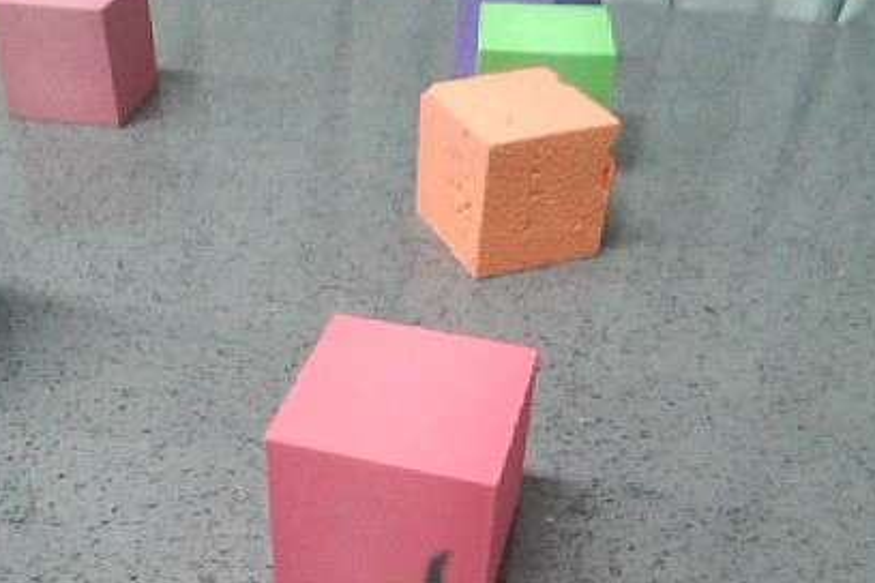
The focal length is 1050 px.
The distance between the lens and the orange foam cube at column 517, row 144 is 0.41 m.
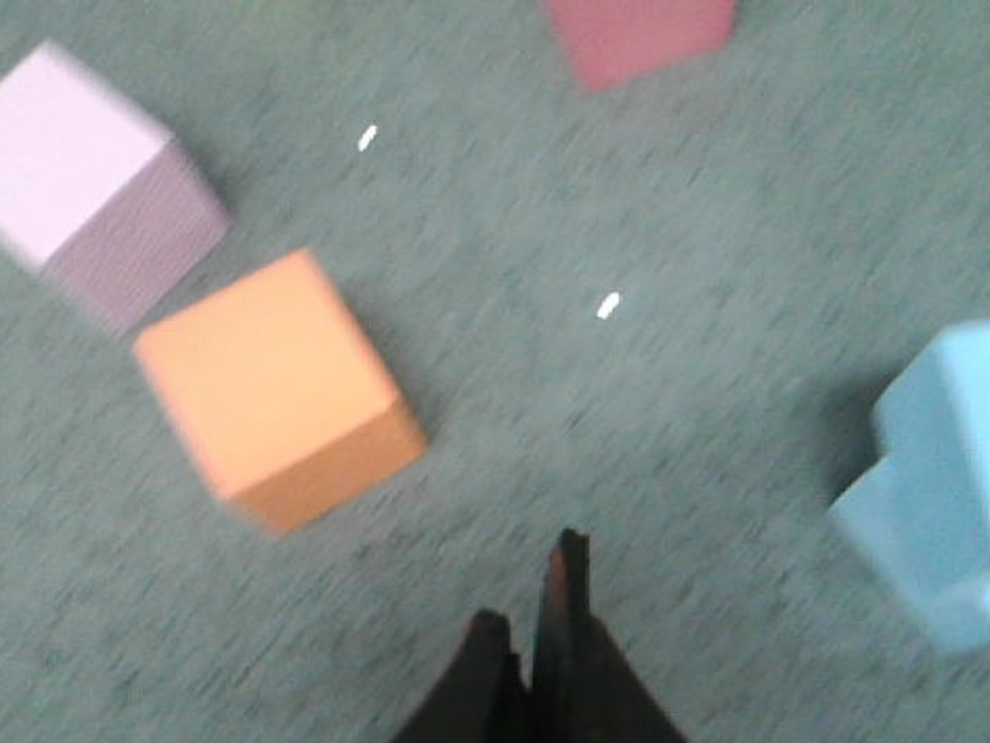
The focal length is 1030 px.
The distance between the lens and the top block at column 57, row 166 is 0.33 m.
